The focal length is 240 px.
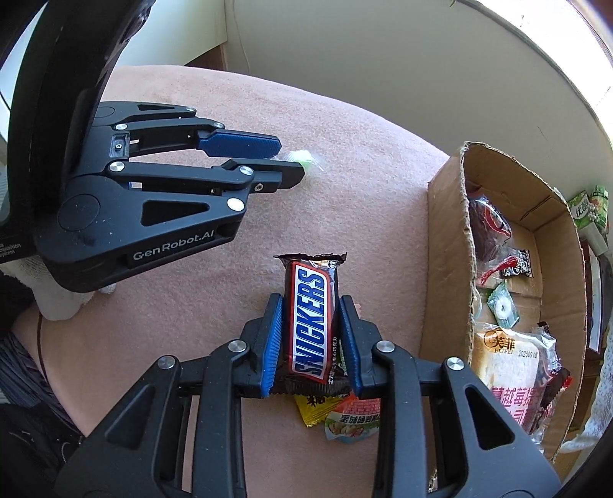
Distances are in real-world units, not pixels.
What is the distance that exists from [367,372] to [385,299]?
0.266 ft

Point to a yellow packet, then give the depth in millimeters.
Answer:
[312,406], 112 millimeters

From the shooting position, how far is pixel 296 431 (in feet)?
0.355

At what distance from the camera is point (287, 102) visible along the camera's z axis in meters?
0.206

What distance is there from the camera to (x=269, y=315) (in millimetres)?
99

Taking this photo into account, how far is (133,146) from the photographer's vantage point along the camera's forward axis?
9.9 cm

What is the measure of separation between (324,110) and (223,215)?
174 mm

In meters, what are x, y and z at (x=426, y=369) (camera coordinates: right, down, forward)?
(0.043, 0.046, 0.068)

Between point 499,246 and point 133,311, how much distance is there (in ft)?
0.851

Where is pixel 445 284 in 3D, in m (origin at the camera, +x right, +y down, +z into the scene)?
(0.077, 0.024, 0.115)

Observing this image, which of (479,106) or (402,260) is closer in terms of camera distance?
(402,260)

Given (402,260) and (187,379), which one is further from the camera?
(402,260)

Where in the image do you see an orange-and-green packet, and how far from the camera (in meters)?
(354, 421), 0.100 meters

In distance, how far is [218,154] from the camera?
13.4 centimetres

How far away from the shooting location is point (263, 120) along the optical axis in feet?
0.640

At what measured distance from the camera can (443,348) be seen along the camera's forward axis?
0.099 m

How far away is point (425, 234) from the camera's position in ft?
0.537

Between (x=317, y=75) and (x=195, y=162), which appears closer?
(x=195, y=162)

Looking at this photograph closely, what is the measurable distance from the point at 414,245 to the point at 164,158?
22.1 cm
